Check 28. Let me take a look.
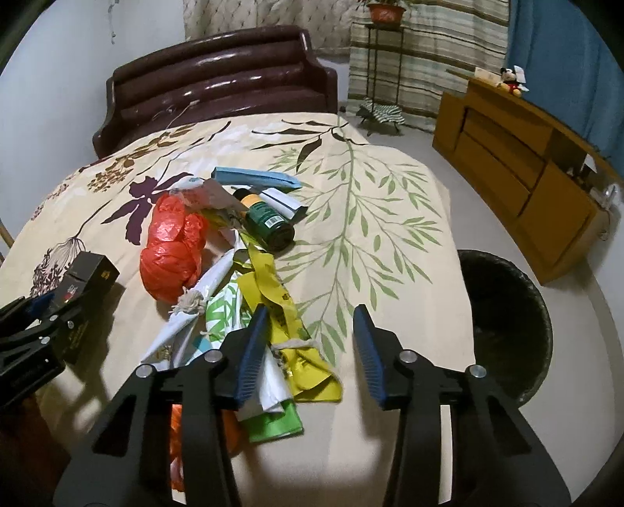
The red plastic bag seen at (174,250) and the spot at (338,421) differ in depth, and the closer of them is the spot at (338,421).
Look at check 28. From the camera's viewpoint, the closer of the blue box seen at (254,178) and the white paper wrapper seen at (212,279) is the white paper wrapper.
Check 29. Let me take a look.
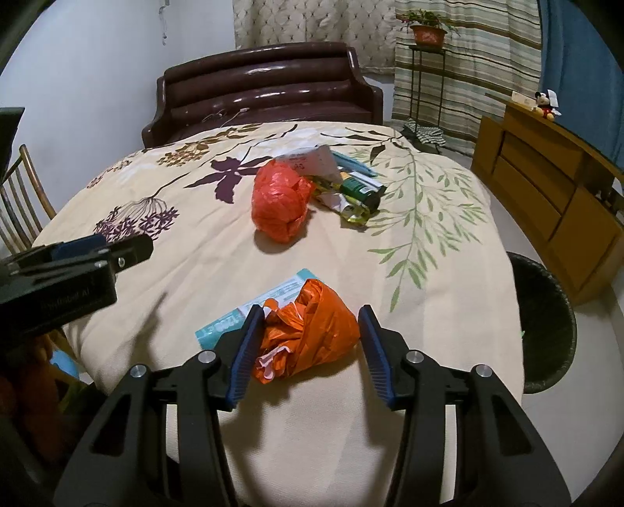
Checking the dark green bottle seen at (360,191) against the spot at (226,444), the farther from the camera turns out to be the dark green bottle seen at (360,191).
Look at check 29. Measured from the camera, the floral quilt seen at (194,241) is 20.2 cm away.
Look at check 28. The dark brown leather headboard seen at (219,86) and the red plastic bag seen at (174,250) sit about 205.4 cm from each other.
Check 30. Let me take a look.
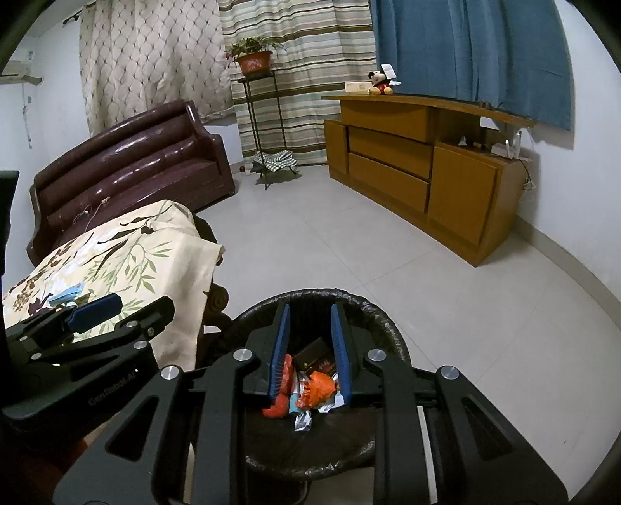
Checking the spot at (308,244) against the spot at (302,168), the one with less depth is the spot at (308,244).
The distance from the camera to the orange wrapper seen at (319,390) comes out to 28.1 cm.
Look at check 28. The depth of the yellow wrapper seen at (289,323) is 11.9 cm.
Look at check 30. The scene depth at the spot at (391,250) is 111.2 cm.
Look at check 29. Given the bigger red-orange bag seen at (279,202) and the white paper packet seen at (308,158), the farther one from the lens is the white paper packet.
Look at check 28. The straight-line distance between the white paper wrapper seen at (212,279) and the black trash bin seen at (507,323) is 42.9 cm.
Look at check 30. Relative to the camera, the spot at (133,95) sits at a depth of 143.5 cm.
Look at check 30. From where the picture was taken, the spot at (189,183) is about 158.7 cm away.
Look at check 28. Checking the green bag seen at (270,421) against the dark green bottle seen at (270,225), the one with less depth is the green bag.
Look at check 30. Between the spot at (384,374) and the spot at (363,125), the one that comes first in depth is the spot at (384,374).
